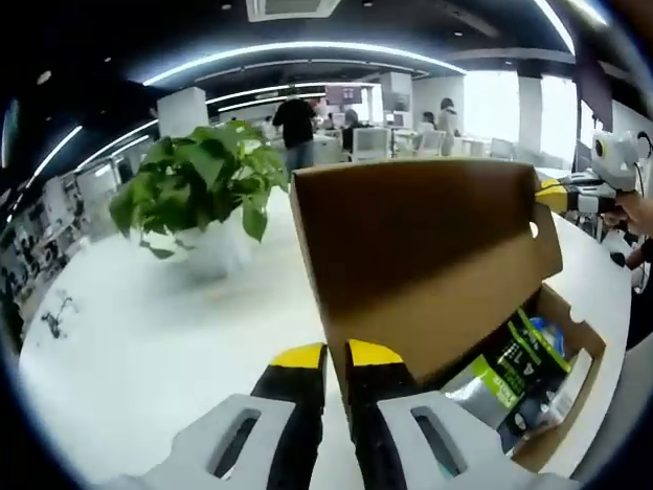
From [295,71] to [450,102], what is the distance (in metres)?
3.961

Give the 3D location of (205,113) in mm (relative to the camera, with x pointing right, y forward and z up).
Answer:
(-3073, 4216, 3267)

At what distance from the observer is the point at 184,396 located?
199mm

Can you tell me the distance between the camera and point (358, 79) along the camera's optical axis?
521.6cm

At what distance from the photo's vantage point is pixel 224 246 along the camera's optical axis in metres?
0.386

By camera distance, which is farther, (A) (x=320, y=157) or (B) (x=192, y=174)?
(A) (x=320, y=157)

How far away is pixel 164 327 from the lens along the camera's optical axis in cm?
30.2

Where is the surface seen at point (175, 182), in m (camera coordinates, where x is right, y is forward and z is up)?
(-0.225, 0.262, 0.091)

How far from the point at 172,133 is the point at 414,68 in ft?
20.666

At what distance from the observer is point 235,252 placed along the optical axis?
417mm

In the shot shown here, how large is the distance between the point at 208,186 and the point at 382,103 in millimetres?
3703

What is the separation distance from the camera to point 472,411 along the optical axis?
12.6 cm

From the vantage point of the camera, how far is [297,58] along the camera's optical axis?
3557 millimetres

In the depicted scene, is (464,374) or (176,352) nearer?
(464,374)

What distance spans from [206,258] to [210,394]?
0.255 metres

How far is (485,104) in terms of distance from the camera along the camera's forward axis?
3.395 metres

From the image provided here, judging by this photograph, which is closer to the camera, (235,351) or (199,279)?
(235,351)

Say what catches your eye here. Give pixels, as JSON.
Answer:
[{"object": "white table", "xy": [130, 340]}, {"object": "shoe box", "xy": [564, 398]}, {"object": "cardboard lid", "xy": [423, 257]}]
